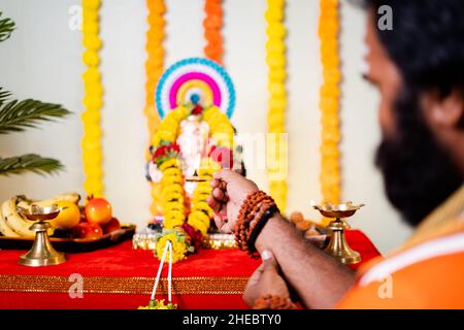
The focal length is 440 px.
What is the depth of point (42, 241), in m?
1.925
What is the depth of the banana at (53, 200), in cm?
238.5
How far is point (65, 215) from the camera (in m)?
2.195
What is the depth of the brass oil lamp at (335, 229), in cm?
199.2
